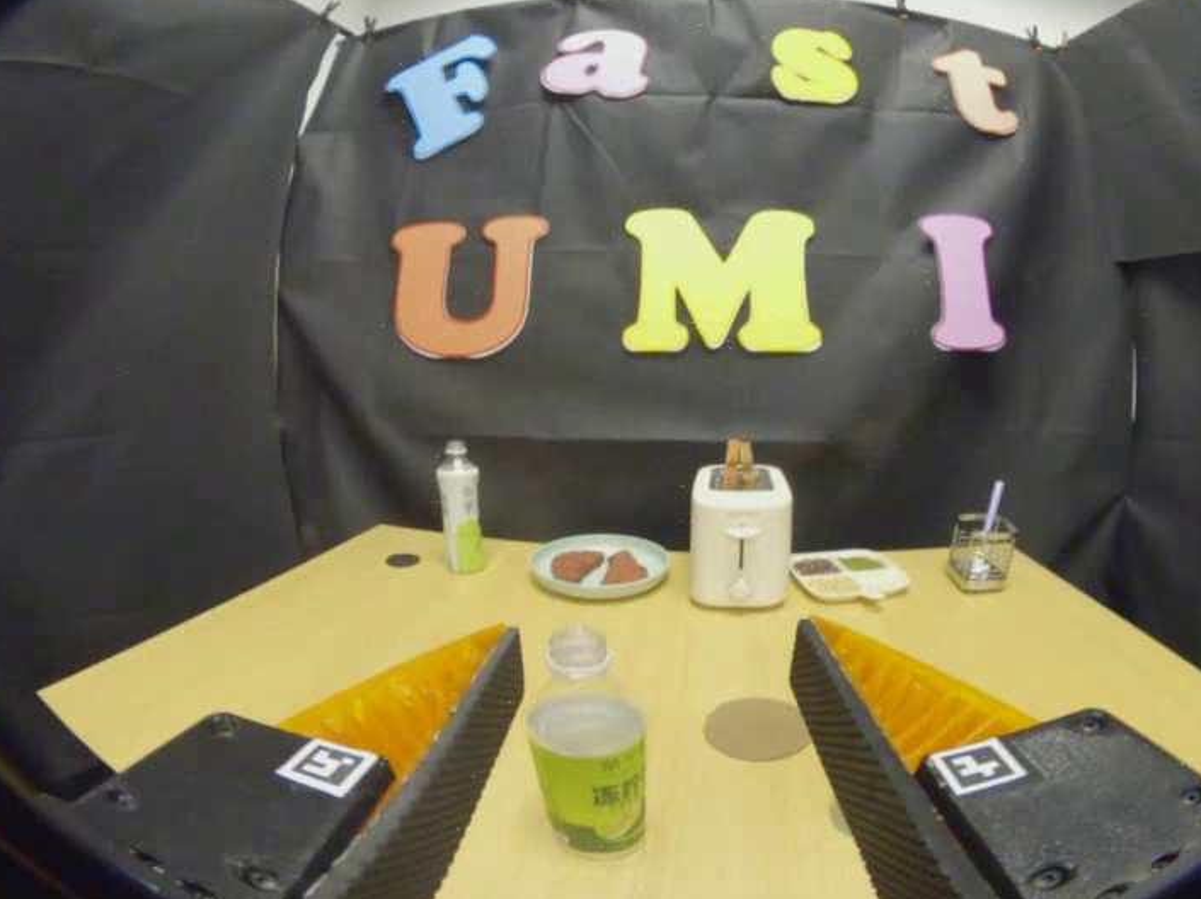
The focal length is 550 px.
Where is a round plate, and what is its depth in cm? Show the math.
Pixel: (600, 542)
Endpoints: (530, 566), (666, 566)
Size in pixels = 666 − 530 = 136 px
Real size ≈ 20.1 cm
Distance = focal length × real size ÷ size in pixels = 550 × 20.1 ÷ 136 = 81.3 cm
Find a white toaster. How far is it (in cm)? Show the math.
Pixel: (743, 516)
Endpoints: (690, 536), (789, 536)
Size in pixels = 789 − 690 = 99 px
Real size ≈ 12.3 cm
Distance = focal length × real size ÷ size in pixels = 550 × 12.3 ÷ 99 = 68.3 cm
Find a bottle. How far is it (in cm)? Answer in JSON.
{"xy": [585, 724], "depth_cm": 22.4}
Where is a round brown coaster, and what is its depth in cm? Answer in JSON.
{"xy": [750, 729], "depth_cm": 38.4}
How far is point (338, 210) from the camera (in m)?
0.93
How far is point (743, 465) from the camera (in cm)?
73.8
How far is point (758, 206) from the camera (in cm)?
93.3
